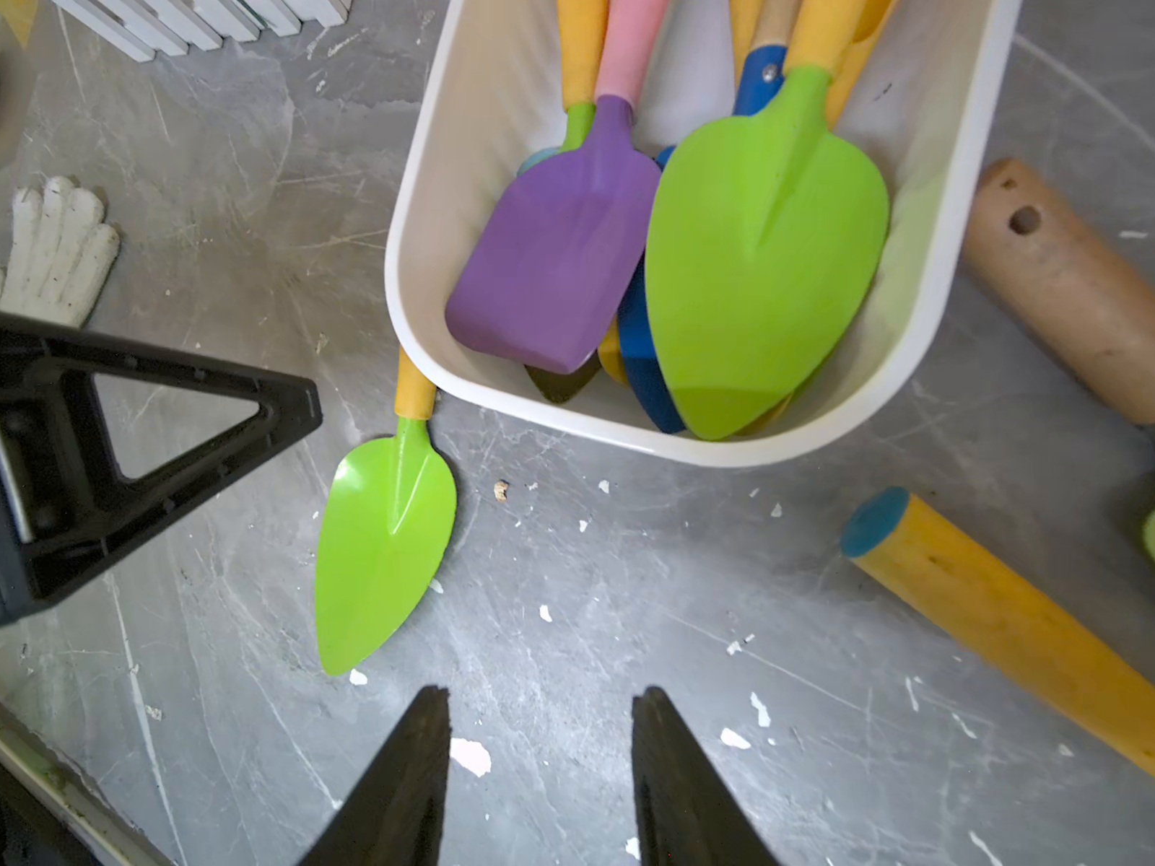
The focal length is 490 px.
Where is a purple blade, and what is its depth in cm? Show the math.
Position in the image: (552, 263)
Endpoints: (506, 357), (632, 111)
Size in pixels = √((632 - 506)² + (357 - 111)²) = 276 px
True size ≈ 10.0 cm
Depth = focal length · true size / size in pixels = 490 · 10.0 / 276 = 17.8 cm
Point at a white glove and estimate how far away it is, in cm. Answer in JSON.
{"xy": [66, 245], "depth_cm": 35.5}
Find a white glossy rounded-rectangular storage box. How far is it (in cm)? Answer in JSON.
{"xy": [495, 124], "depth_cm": 20.1}
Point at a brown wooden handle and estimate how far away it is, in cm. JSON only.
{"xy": [1062, 281], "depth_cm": 13.4}
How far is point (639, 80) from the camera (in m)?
0.184
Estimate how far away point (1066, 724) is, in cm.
14.7
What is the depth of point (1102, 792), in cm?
14.2
